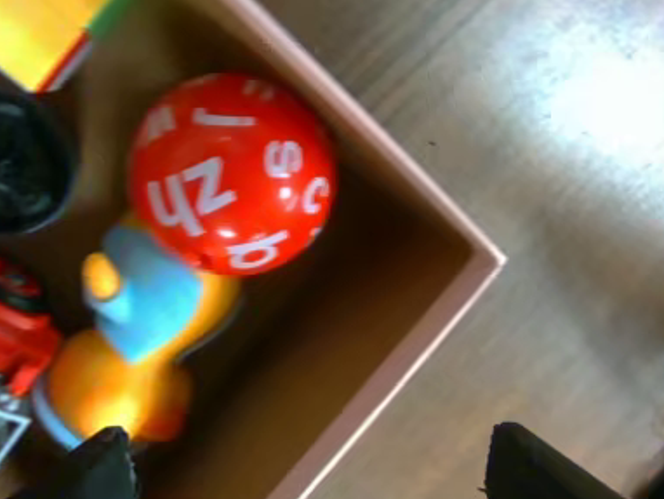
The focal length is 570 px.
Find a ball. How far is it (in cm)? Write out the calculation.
Pixel: (232, 157)
Opposite edges: (159, 101), (305, 247)
Apparent span = √((305 − 159)² + (247 − 101)²) = 206 px
Physical span ≈ 6.0 cm
Distance = focal length × physical span / apparent span = 570 × 6.0 / 206 = 16.6 cm
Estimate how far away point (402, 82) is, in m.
0.25
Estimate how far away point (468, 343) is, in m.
0.30
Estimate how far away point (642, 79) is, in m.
0.28
